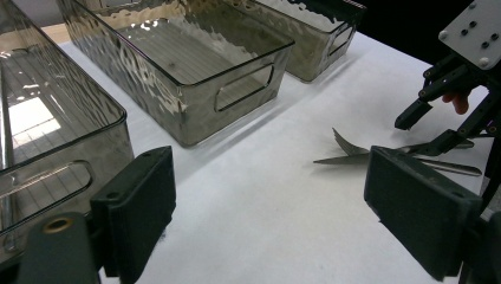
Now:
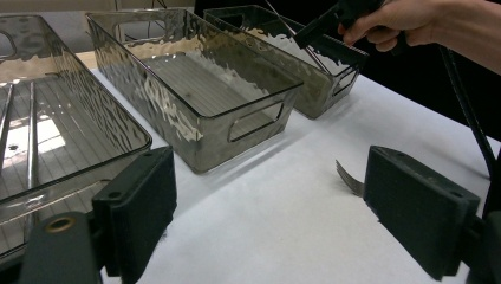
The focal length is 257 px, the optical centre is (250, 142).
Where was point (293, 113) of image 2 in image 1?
[285, 76]
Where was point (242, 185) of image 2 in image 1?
[234, 156]
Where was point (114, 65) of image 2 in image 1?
[86, 36]
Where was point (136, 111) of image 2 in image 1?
[116, 86]
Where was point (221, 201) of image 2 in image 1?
[212, 175]
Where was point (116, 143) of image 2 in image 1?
[95, 121]
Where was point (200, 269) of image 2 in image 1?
[192, 245]
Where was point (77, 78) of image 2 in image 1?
[44, 52]
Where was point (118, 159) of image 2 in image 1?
[91, 135]
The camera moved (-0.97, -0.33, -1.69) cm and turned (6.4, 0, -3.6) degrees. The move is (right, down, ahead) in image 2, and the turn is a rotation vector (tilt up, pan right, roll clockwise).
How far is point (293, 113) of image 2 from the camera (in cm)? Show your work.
In image 1: (285, 76)
Lens distortion: small
With the camera's turn undone = (285, 76) rotated by (-6.4, 0, 3.6) degrees = (287, 108)
Disparity in x = 287 − 293 = -6 px, too small to triangulate
Estimated depth ≈ 39.8 cm
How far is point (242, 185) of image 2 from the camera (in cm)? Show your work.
In image 1: (234, 156)
Lens distortion: small
With the camera's turn undone = (234, 156) rotated by (-6.4, 0, 3.6) degrees = (232, 184)
Disparity in x = 232 − 242 = -10 px
Pixels from centre = 232 − 250 = -18 px
Depth = (focal length × move right − pixels from centre × move ahead) / disparity = (257 × (-0.97) − (-18) × (-1.69)) / (-10) = (-249.29 − 30.42) / (-10) = -279.71 / (-10) = 28.0 cm
